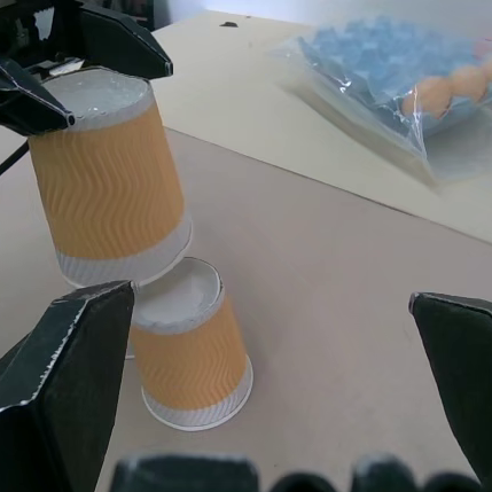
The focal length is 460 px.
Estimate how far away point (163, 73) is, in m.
0.198
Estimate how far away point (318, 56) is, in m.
0.505
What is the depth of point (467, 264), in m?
0.339
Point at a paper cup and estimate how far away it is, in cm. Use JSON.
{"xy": [194, 366], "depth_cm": 22.9}
